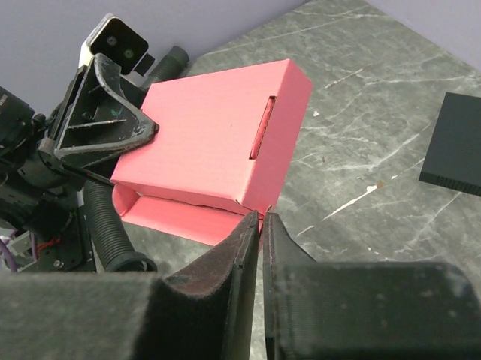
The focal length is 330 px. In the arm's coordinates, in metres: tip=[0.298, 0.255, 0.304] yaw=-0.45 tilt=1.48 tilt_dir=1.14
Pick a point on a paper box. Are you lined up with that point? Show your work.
Paper box: at (204, 176)
Spot straight below the gripper: (321, 332)
Error right in the image ~ -0.032 m
Error up in the image ~ 0.028 m
Image right, in the arm's axes = (cos(yaw), sin(yaw)) = (cos(-0.45), sin(-0.45)) = (0.900, -0.435)
Image up, in the arm's axes = (-sin(yaw), cos(yaw)) = (0.435, 0.900)
Move = error right * image right + error up * image up = -0.032 * (0.900, -0.435) + 0.028 * (0.435, 0.900) = (-0.017, 0.039) m
New position = tip + move = (0.298, 0.255) + (-0.017, 0.039) = (0.281, 0.294) m
Distance to move = sqrt((-0.017)**2 + 0.039**2) = 0.043 m
Lined up (within 0.02 m)? 0.043 >= 0.02, so no
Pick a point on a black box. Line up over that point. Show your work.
Black box: at (464, 168)
Spot straight below the gripper: (321, 332)
Error right in the image ~ 0.208 m
Error up in the image ~ 0.189 m
Image right, in the arm's axes = (cos(yaw), sin(yaw)) = (cos(-0.45), sin(-0.45)) = (0.900, -0.435)
Image up, in the arm's axes = (-sin(yaw), cos(yaw)) = (0.435, 0.900)
Move = error right * image right + error up * image up = 0.208 * (0.900, -0.435) + 0.189 * (0.435, 0.900) = (0.269, 0.080) m
New position = tip + move = (0.298, 0.255) + (0.269, 0.080) = (0.567, 0.335) m
Distance to move = sqrt(0.269**2 + 0.080**2) = 0.281 m
Lined up already (within 0.02 m)? 0.281 >= 0.02, so no
